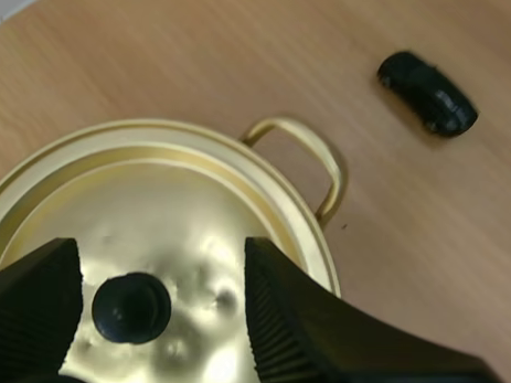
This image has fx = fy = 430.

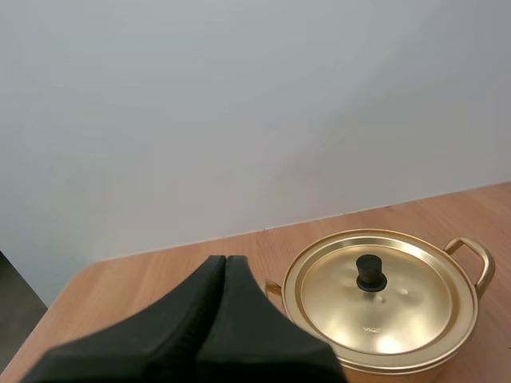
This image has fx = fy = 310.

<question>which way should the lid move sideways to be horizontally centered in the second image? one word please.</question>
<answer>Left.</answer>
